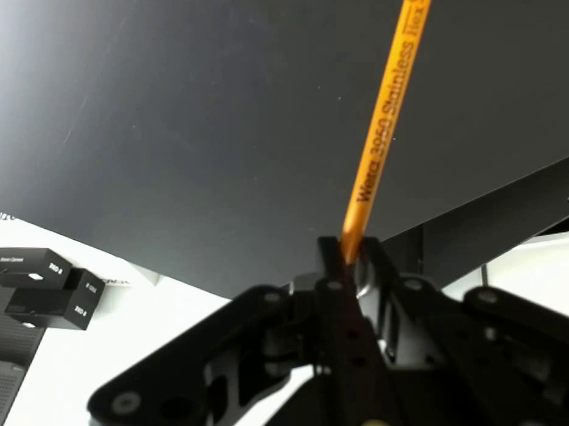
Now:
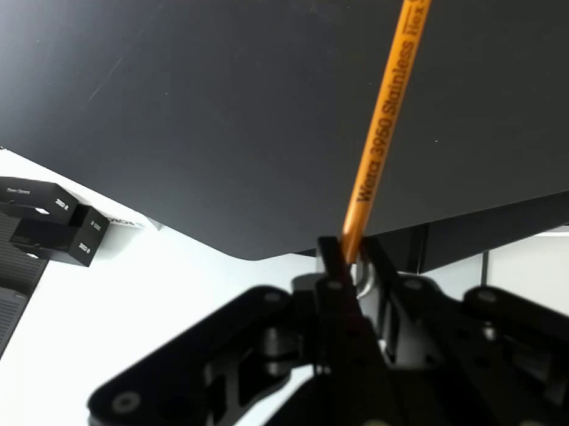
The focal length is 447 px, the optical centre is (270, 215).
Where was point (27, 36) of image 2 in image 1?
out of view
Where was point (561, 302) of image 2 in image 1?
[567, 310]
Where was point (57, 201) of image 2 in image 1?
[50, 265]
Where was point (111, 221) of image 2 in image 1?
[106, 283]
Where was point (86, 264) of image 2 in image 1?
[83, 327]
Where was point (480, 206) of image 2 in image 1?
[453, 204]
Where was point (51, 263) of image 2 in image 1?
[48, 330]
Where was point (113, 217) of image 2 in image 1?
[108, 278]
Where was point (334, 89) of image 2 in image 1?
[288, 98]
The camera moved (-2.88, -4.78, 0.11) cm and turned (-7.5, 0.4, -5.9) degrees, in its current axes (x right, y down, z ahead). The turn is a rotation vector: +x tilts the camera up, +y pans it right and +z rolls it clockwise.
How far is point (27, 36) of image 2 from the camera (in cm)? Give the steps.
In image 1: out of view, so can't triangulate
Estimated depth ≈ 44.3 cm
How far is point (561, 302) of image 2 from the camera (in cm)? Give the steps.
In image 1: (567, 310)
Lens distortion: small
Corrected for the turn = (567, 310) rotated by (7.5, -0.4, 5.9) degrees = (548, 279)
Shift in y = 279 - 302 = -23 px
Pixels from centre = 279 - 215 = 64 px
Depth = (focal length · move down - pixels from centre · move ahead) / shift = (447 · (-4.78) - 64 · 0.11) / (-23) = (-2136.66 - 7.04) / (-23) = -2143.7 / (-23) = 93.2 cm
